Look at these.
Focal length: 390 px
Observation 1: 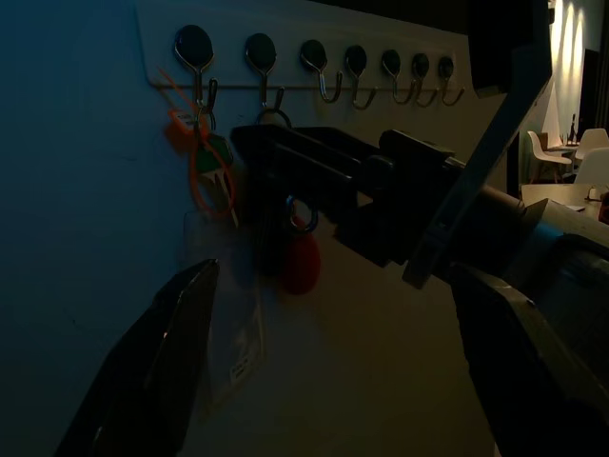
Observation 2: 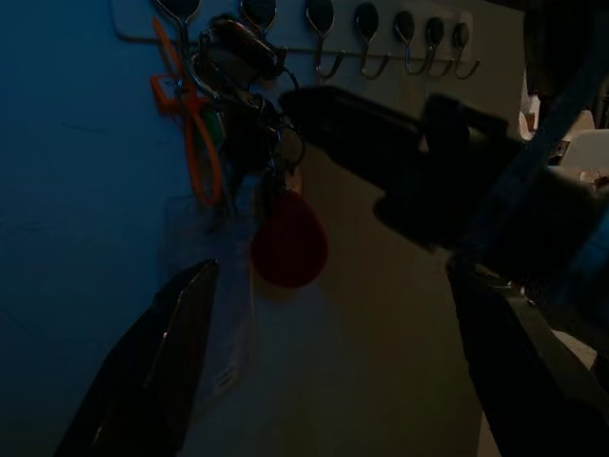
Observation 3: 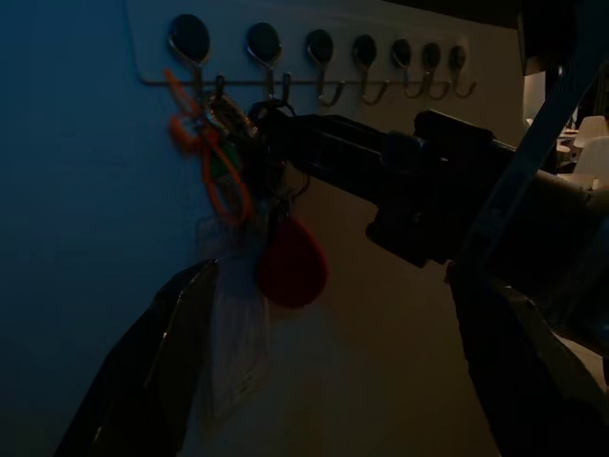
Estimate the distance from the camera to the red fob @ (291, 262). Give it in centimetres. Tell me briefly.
Maybe 19.4 centimeters.
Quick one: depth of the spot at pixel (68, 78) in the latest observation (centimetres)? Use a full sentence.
The camera is 12.9 centimeters from the spot at pixel (68, 78) in the latest observation.
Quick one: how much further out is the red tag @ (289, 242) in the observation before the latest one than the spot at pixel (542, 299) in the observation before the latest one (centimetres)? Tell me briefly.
About 5.6 centimeters further away.
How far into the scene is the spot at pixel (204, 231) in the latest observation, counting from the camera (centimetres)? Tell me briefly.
It's 17.2 centimeters away.
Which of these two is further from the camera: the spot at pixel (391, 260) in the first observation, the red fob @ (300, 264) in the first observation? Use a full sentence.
The red fob @ (300, 264) in the first observation lies farther out.
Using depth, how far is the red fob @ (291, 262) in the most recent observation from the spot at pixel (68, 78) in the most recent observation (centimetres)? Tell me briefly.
Estimated: 11.8 centimeters.
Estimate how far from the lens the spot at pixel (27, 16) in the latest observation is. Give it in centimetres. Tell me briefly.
It's 12.0 centimeters away.
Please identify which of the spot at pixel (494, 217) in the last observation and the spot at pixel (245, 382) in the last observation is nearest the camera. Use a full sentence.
The spot at pixel (494, 217) in the last observation is in front.
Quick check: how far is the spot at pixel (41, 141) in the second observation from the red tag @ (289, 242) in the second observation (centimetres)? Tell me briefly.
My estimate is 10.5 centimeters.
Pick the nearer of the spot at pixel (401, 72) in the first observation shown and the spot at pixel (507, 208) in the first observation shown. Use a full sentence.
The nearer one is the spot at pixel (507, 208) in the first observation shown.
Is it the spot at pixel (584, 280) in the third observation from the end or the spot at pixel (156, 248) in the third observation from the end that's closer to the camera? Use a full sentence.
That would be the spot at pixel (584, 280) in the third observation from the end.
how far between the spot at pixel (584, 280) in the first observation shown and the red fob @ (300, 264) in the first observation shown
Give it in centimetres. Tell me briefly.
Close to 13.0 centimeters.
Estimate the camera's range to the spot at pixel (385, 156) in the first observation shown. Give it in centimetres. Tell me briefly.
It's about 15.0 centimeters away.
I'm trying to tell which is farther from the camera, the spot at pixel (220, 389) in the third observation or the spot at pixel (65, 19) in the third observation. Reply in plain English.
The spot at pixel (220, 389) in the third observation, by depth.
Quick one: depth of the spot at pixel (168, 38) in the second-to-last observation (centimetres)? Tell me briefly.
Its depth is about 14.2 centimeters.
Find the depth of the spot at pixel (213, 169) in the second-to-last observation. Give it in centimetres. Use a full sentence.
The camera is 16.3 centimeters from the spot at pixel (213, 169) in the second-to-last observation.
